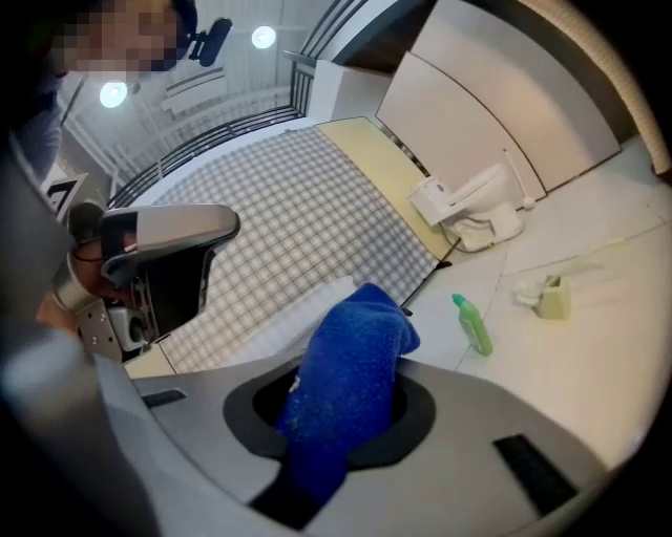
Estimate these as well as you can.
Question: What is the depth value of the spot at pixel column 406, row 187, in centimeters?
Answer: About 122.7 centimeters from the camera.

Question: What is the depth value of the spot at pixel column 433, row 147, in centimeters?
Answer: About 117.1 centimeters from the camera.

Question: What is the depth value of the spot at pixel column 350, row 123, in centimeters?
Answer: About 129.0 centimeters from the camera.

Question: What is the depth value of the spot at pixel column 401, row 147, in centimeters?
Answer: About 137.7 centimeters from the camera.

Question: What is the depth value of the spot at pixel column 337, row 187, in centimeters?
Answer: About 105.8 centimeters from the camera.

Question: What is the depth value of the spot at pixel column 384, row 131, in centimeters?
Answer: About 138.4 centimeters from the camera.

